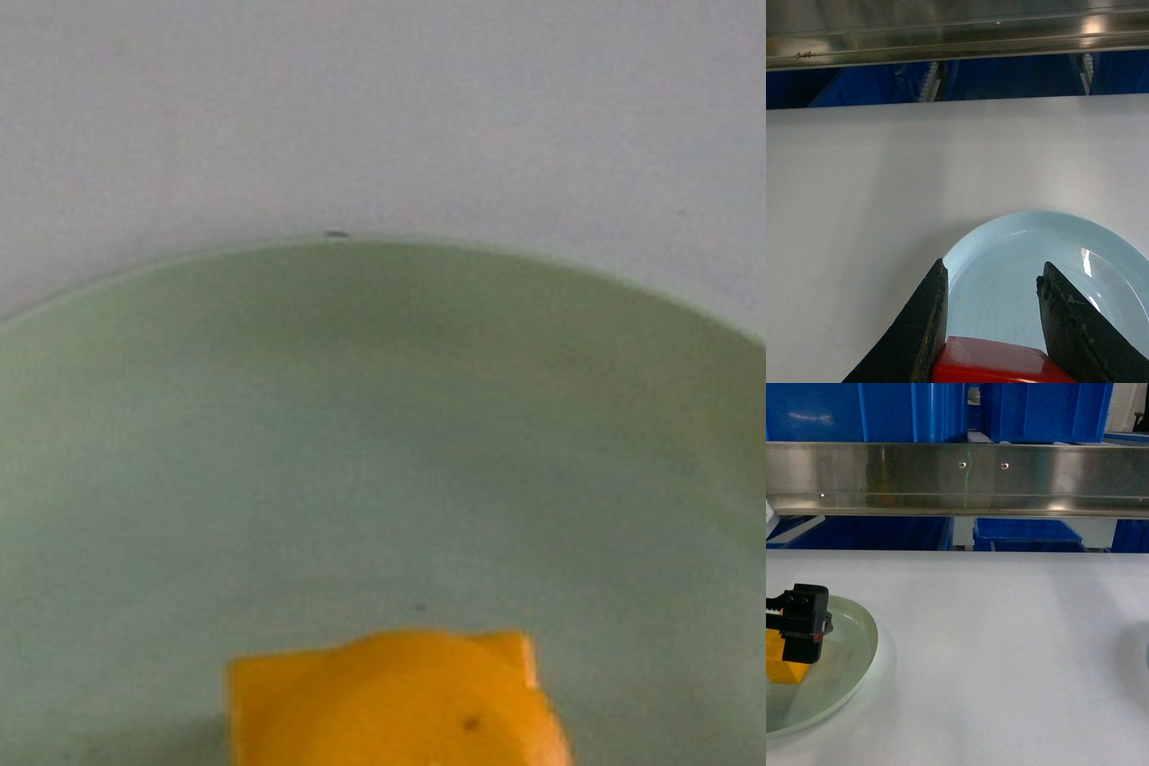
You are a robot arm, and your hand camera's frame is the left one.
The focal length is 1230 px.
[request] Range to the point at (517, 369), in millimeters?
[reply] 165
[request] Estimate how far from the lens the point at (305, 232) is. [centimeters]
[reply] 18.8
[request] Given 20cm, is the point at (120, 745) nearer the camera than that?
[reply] yes
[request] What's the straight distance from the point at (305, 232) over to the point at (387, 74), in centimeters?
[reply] 3.3
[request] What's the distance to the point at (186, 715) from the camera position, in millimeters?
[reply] 148
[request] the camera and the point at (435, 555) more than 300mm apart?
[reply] no
